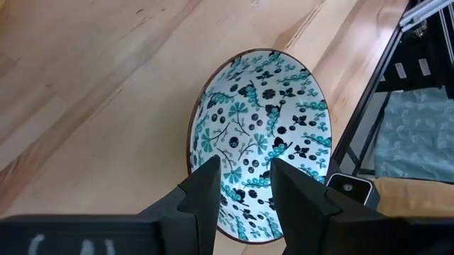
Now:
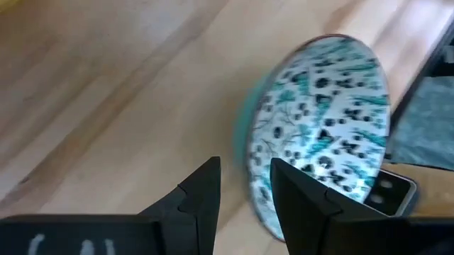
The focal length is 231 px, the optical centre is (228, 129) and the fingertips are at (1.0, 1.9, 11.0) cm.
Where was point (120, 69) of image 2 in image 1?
[76, 90]
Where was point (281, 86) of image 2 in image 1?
[230, 99]
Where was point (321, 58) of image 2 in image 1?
[260, 70]
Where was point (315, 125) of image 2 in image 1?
[269, 133]
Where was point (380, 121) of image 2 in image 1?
[323, 124]
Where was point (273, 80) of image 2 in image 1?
[218, 91]
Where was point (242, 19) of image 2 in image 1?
[193, 41]
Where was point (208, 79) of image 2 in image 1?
[162, 96]
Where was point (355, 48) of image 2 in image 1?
[285, 60]
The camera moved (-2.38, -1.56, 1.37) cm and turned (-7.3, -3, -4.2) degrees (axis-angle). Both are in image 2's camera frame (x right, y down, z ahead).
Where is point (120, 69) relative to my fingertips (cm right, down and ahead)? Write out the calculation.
Same point in image 1: (76, 90)
Lens distortion: small
Corrected for the turn = (76, 90) rotated by (7.3, 3, 4.2) degrees = (92, 50)
Shift in x = 92 - 120 = -28 px
Pixels from centre = 92 - 228 = -136 px
Depth = (focal length * move right - pixels from centre * move ahead) / shift = (231 * (-2.38) - (-136) * 1.37) / (-28) = (-549.78 - (-186.32)) / (-28) = -363.46 / (-28) = 13.0 cm
Right of the camera = (x - centre x) * depth / focal length = (120 - 228) * 13.0 / 231 = -6.1 cm
Down from the camera = (y - centre y) * depth / focal length = (69 - 129) * 13.0 / 231 = -3.4 cm
From the fingertips = (right, down, depth) - fingertips = (-6.1, -3.4, 13.0) - (1.0, 1.9, 11.0) = (-7.1, -5.3, 2.0) cm
Would the fingertips close on that exact spot? no
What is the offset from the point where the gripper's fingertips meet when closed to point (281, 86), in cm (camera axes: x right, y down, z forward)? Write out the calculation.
Same point in image 1: (230, 99)
Lens distortion: small
Corrected for the turn = (230, 99) rotated by (7.3, 3, 4.2) degrees = (246, 69)
Shift in x = 246 - 281 = -35 px
Pixels from centre = 246 - 228 = 18 px
Depth = (focal length * move right - pixels from centre * move ahead) / shift = (231 * (-2.38) - 18 * 1.37) / (-35) = (-549.78 - 24.66) / (-35) = -574.44 / (-35) = 16.4 cm
Right of the camera = (x - centre x) * depth / focal length = (281 - 228) * 16.4 / 231 = 3.8 cm
Down from the camera = (y - centre y) * depth / focal length = (86 - 129) * 16.4 / 231 = -3.1 cm
From the fingertips = (right, down, depth) - fingertips = (3.8, -3.1, 16.4) - (1.0, 1.9, 11.0) = (2.8, -5.0, 5.4) cm
Would the fingertips close on that exact spot? no
